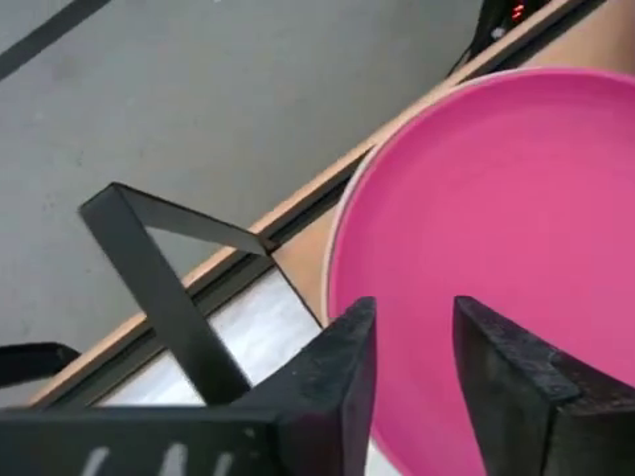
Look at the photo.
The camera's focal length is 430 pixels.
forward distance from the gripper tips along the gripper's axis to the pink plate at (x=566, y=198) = 82mm.
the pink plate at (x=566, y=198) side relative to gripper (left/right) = Right.
